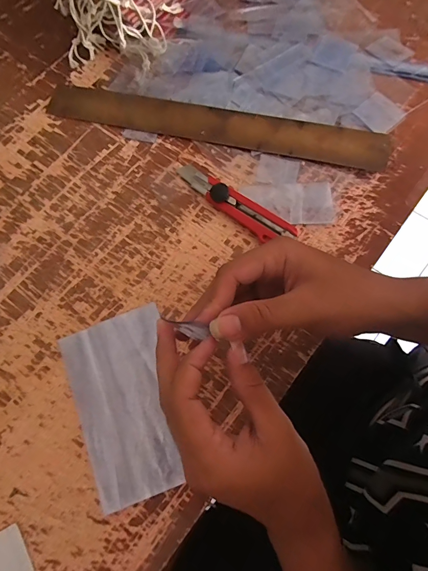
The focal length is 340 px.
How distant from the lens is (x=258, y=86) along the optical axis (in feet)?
1.45

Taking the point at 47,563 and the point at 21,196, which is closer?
the point at 47,563

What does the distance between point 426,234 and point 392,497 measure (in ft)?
4.51

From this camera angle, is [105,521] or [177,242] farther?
[177,242]

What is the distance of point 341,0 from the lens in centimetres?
48.2

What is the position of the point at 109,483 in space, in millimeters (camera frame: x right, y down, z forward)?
(-95, 180, 312)

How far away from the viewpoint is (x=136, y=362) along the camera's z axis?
0.34 m

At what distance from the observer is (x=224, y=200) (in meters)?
0.39

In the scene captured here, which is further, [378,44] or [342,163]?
[378,44]

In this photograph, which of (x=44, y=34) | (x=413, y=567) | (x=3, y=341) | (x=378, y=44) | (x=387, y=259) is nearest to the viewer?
(x=413, y=567)

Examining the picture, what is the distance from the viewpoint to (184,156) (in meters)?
0.43

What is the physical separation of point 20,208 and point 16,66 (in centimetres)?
24.8

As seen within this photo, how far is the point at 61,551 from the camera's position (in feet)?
0.98

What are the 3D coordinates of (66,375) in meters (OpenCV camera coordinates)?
(-0.150, 0.091, 0.346)

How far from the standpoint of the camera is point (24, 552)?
0.30 meters

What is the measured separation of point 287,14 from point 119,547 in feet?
2.17

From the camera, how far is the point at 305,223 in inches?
15.29

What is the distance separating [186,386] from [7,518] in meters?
0.24

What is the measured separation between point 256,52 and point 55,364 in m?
0.47

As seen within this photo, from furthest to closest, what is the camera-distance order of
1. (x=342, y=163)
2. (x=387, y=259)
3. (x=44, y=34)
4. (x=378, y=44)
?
(x=387, y=259)
(x=44, y=34)
(x=378, y=44)
(x=342, y=163)

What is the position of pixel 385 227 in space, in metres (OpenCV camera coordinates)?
(0.193, -0.066, 0.385)

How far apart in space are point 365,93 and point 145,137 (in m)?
0.29

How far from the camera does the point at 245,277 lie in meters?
0.25
